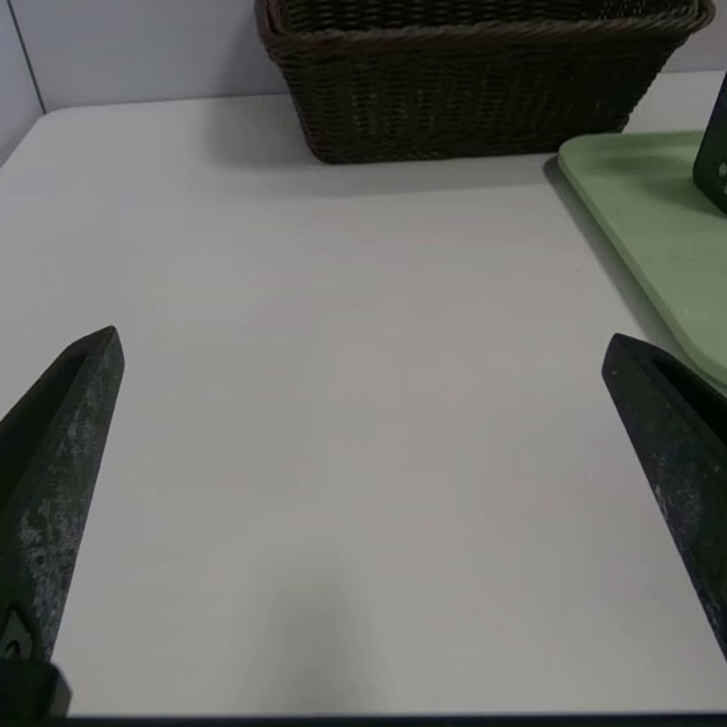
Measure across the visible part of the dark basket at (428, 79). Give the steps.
Actual size ~ 24.6 cm
Edges: (286, 81), (651, 81)
Apparent size = 651 - 286 = 365 px
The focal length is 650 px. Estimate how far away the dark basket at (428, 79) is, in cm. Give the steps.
Distance from the camera = focal length * actual size / apparent size = 650 * 24.6 / 365 = 43.8 cm
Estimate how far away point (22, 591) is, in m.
0.08
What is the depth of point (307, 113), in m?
0.46
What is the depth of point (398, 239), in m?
0.41
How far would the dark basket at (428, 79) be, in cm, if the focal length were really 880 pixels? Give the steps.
Distance from the camera = focal length * actual size / apparent size = 880 * 24.6 / 365 = 59.3 cm
